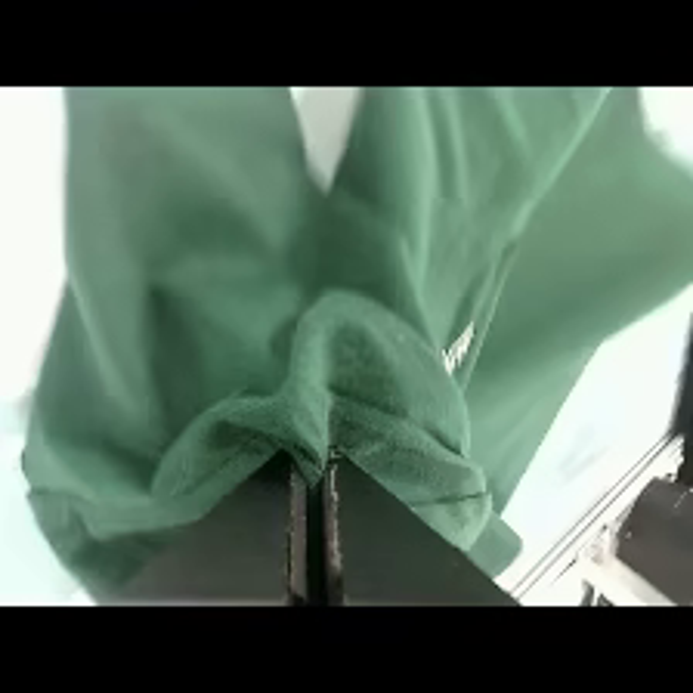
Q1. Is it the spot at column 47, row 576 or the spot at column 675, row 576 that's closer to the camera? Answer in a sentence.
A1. Of the spot at column 47, row 576 and the spot at column 675, row 576, the lower depth value goes to the spot at column 47, row 576.

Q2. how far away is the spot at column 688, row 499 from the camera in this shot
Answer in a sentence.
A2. The camera sees the spot at column 688, row 499 at a depth of 64.1 cm.

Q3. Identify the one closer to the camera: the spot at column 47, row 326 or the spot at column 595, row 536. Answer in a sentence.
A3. From the camera's viewpoint, the closer of the spot at column 47, row 326 and the spot at column 595, row 536 is the spot at column 47, row 326.

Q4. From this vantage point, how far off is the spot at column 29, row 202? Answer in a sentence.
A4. The estimated depth of the spot at column 29, row 202 from the camera is 21.3 cm.

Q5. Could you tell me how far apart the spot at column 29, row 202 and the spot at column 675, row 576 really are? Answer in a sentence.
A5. A straight line from the spot at column 29, row 202 to the spot at column 675, row 576 would be 58.9 cm long.

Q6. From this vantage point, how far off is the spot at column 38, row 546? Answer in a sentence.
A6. The range from the camera to the spot at column 38, row 546 is 25.0 cm.

